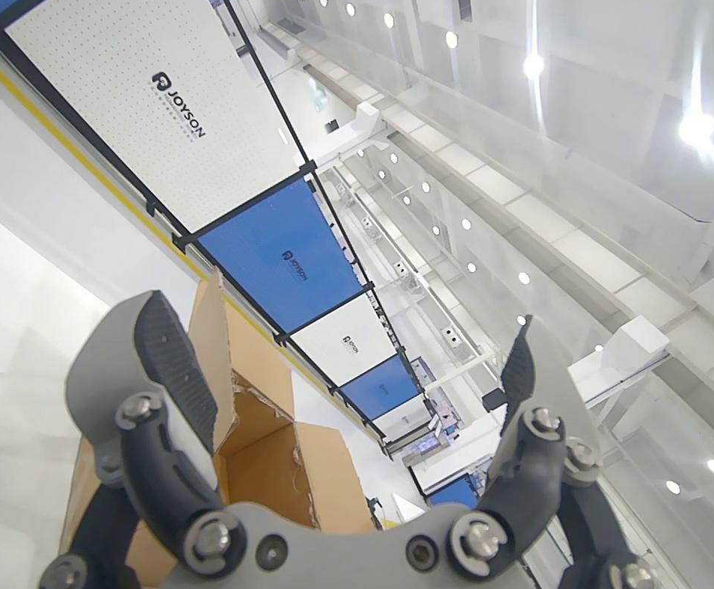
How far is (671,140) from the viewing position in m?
6.263

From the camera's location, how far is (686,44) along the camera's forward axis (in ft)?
17.392

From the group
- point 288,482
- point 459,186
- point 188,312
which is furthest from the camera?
point 459,186

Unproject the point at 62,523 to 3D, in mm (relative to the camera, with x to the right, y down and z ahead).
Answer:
(-315, 245, 348)

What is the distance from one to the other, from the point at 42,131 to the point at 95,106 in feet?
1.052

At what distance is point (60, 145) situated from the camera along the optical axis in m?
1.816

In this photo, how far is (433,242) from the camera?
11.315m

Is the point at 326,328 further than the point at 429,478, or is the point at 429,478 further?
the point at 429,478

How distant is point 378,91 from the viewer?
37.960 feet

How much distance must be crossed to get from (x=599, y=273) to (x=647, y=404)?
3100 mm

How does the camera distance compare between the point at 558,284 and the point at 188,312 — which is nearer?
the point at 188,312

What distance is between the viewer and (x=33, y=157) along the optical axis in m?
1.559

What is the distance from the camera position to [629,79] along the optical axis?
6341 millimetres

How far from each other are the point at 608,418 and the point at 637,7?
8.975 meters

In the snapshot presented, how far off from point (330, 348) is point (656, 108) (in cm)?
723.3

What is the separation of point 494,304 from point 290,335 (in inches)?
317.29

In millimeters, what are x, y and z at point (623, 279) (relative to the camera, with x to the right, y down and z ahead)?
(5662, -306, 7577)

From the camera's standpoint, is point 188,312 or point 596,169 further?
point 596,169

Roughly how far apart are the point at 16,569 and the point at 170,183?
8.024ft

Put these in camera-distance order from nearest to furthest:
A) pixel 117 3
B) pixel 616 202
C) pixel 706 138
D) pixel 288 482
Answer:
pixel 288 482 → pixel 117 3 → pixel 706 138 → pixel 616 202

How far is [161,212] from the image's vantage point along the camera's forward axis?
7.942 ft

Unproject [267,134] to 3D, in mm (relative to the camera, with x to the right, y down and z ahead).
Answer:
(-600, -1070, 2376)

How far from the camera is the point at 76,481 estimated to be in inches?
15.37
